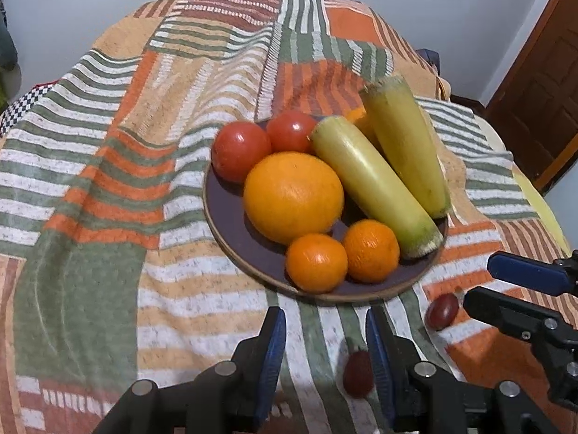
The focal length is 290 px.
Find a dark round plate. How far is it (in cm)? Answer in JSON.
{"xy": [262, 258], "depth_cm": 16.8}
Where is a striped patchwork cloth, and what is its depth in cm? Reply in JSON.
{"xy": [94, 276], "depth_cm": 13.4}
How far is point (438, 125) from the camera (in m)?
0.333
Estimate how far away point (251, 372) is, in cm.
7.7
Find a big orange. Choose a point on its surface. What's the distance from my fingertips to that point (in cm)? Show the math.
Where the fingertips would meet: pixel (328, 316), depth ≈ 13.1 cm
Big orange: pixel (293, 194), depth ≈ 15.8 cm
Ahead = object depth - fingertip depth = 15.8 - 13.1 = 2.7 cm
Right of the fingertips ≈ -2.0 cm
Down from the fingertips ≈ -6.1 cm
Straight-line distance = √(ahead² + right² + down²) = √(2.7² + (-2.0)² + (-6.1)²) = 7.0 cm
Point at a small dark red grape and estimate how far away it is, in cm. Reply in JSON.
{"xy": [442, 310], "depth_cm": 17.2}
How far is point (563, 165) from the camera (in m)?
0.903
